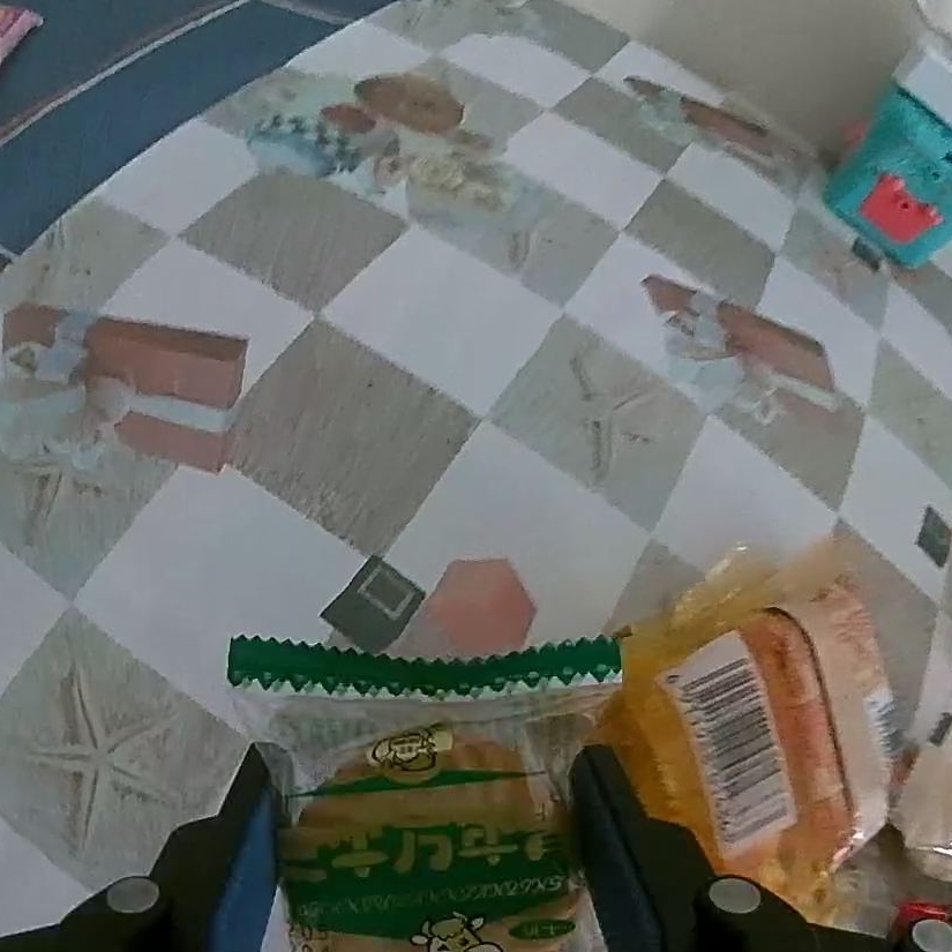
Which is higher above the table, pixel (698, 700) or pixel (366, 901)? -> Pixel (366, 901).
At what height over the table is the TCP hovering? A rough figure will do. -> 6 centimetres.
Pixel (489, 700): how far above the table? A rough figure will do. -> 8 centimetres.
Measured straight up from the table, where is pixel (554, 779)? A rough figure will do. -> 9 centimetres.
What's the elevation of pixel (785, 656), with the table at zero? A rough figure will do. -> 3 centimetres.
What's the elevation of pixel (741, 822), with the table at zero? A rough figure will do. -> 5 centimetres.
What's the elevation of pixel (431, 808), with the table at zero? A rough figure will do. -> 8 centimetres.
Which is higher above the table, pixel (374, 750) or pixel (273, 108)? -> Pixel (374, 750).
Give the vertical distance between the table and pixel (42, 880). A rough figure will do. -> 0 centimetres.
